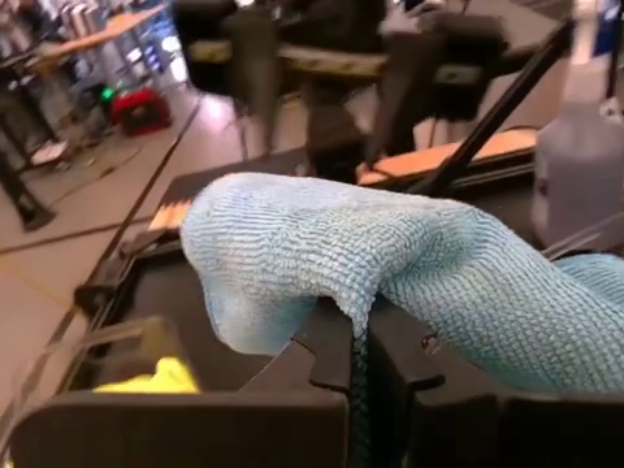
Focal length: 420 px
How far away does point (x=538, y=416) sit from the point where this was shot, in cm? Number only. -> 3.4
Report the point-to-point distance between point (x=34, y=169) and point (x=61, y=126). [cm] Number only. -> 47.0
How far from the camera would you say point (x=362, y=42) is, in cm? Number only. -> 24.0
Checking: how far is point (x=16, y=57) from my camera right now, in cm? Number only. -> 334.1
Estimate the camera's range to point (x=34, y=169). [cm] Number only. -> 378.2
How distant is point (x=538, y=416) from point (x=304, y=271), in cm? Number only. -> 7.0
